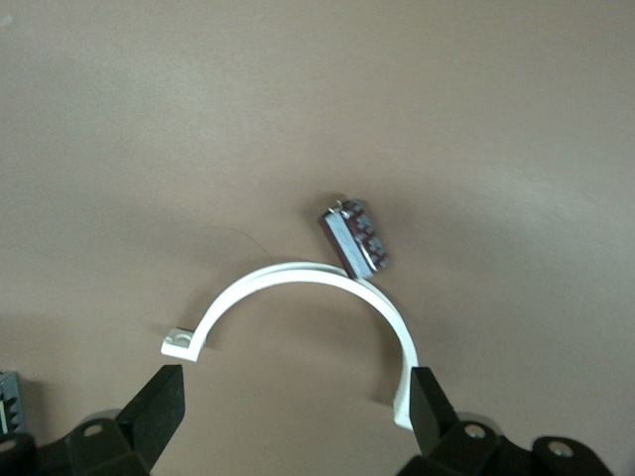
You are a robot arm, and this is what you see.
[INFO] farther from camera (pixel (337, 399) vs the small maroon component near (351, 238)): Pixel (337, 399).
[INFO] dist pixel (266, 233) to pixel (274, 25): 13 centimetres.
[INFO] pixel (266, 233) depth from viewpoint: 27 centimetres.
[INFO] the small maroon component near (351, 238) to the white curved clip near (298, 278) dist: 4 centimetres.
[INFO] camera range to pixel (99, 374): 29 centimetres.
[INFO] depth at the white curved clip near (298, 278): 25 centimetres.
